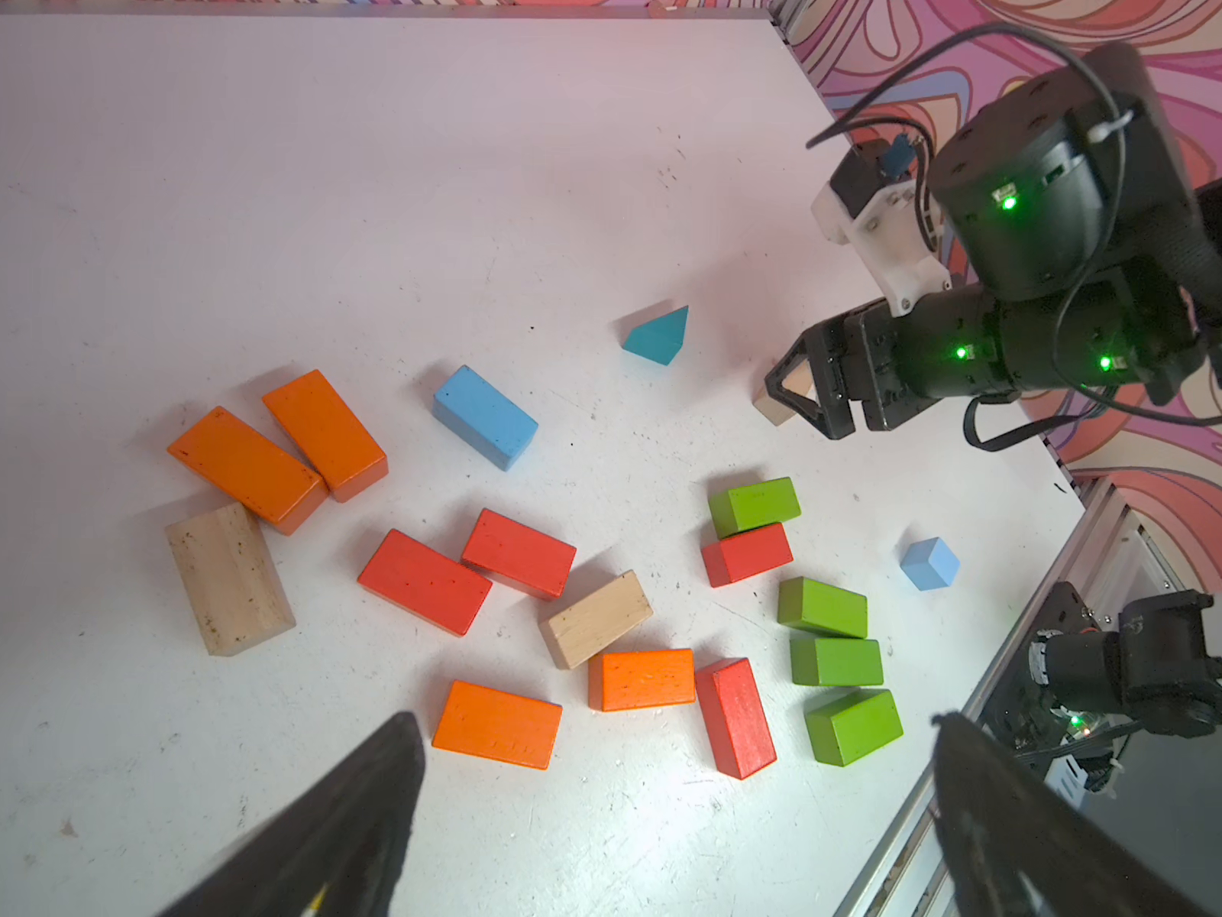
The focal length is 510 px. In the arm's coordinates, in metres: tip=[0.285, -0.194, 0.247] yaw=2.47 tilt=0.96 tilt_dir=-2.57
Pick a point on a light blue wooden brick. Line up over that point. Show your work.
Light blue wooden brick: pixel (476, 412)
Spot straight below the gripper: (501, 710)
Gap right in the picture: about -0.036 m
Gap up in the picture: about 0.156 m
Picture right, in the arm's axes = (cos(yaw), sin(yaw)) = (cos(2.47), sin(2.47)) = (-0.783, 0.622)
Picture up, in the arm's axes = (-sin(yaw), cos(yaw)) = (-0.622, -0.783)
Move = gap right * picture right + gap up * picture up = -0.036 * (-0.783, 0.622) + 0.156 * (-0.622, -0.783) = (-0.069, -0.145) m
New position = tip + move = (0.285, -0.194) + (-0.069, -0.145) = (0.216, -0.339) m
Distance to move = sqrt((-0.069)^2 + (-0.145)^2) = 0.161 m
Lined up already (within 0.02 m)? 0.161 >= 0.02, so no
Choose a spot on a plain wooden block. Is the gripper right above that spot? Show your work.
Plain wooden block: pixel (217, 542)
Spot straight below the gripper: (501, 710)
Gap right in the picture: about -0.138 m
Gap up in the picture: about 0.067 m
Picture right, in the arm's axes = (cos(yaw), sin(yaw)) = (cos(2.47), sin(2.47)) = (-0.783, 0.622)
Picture up, in the arm's axes = (-sin(yaw), cos(yaw)) = (-0.622, -0.783)
Move = gap right * picture right + gap up * picture up = -0.138 * (-0.783, 0.622) + 0.067 * (-0.622, -0.783) = (0.066, -0.138) m
New position = tip + move = (0.285, -0.194) + (0.066, -0.138) = (0.351, -0.332) m
Distance to move = sqrt(0.066^2 + (-0.138)^2) = 0.153 m
Lined up (within 0.02 m)? 0.153 >= 0.02, so no
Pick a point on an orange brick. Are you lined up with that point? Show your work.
Orange brick: pixel (227, 453)
Spot straight below the gripper: (501, 710)
Gap right in the picture: about -0.145 m
Gap up in the picture: about 0.107 m
Picture right, in the arm's axes = (cos(yaw), sin(yaw)) = (cos(2.47), sin(2.47)) = (-0.783, 0.622)
Picture up, in the arm's axes = (-sin(yaw), cos(yaw)) = (-0.622, -0.783)
Move = gap right * picture right + gap up * picture up = -0.145 * (-0.783, 0.622) + 0.107 * (-0.622, -0.783) = (0.047, -0.174) m
New position = tip + move = (0.285, -0.194) + (0.047, -0.174) = (0.332, -0.368) m
Distance to move = sqrt(0.047^2 + (-0.174)^2) = 0.180 m
Lined up (within 0.02 m)? 0.180 >= 0.02, so no
